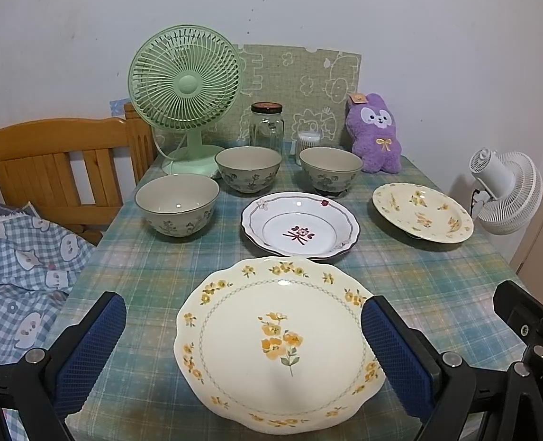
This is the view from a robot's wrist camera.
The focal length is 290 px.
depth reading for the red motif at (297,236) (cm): 44
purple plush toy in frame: yes
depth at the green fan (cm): 47
